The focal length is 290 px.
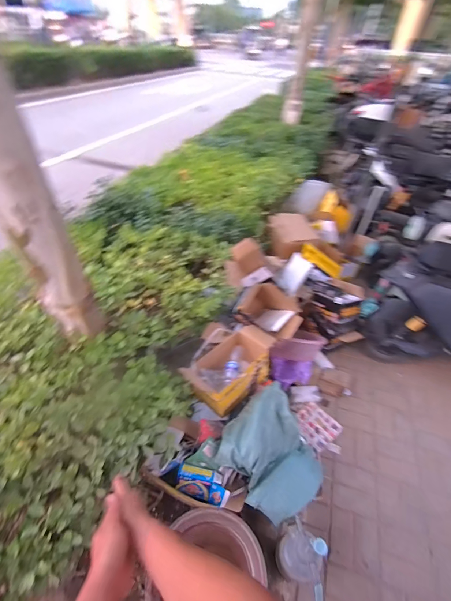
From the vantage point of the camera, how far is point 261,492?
3.415 feet

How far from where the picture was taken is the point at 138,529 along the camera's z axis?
435 mm

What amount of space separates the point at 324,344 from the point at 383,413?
0.452 meters

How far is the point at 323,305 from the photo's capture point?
1664 mm

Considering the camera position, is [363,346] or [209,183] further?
[209,183]

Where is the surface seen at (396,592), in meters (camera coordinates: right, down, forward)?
(0.620, 1.058, 0.972)

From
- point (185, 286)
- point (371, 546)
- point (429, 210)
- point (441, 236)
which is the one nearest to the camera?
point (371, 546)

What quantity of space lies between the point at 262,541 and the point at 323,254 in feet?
5.092

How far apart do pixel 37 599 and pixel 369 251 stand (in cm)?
252.5

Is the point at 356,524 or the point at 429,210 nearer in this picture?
the point at 356,524

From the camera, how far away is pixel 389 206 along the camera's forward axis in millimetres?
2463

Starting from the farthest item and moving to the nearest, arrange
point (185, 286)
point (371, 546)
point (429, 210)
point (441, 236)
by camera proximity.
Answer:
point (429, 210) > point (441, 236) > point (185, 286) > point (371, 546)

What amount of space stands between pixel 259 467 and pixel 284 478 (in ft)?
0.410

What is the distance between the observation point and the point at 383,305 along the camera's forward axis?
1553mm

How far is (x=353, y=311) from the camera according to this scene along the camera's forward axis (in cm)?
163.1

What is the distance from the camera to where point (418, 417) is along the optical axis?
5.263ft

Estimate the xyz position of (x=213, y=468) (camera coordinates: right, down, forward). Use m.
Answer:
(-0.046, 0.644, 1.067)

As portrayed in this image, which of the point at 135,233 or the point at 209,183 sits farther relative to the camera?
the point at 209,183

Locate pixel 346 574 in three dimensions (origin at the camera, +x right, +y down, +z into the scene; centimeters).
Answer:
(45.1, 102.5, 101.1)

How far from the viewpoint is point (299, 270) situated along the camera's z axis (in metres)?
1.712

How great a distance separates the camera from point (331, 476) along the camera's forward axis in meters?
1.272

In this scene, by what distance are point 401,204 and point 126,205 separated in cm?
223.9

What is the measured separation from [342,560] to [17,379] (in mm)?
1458
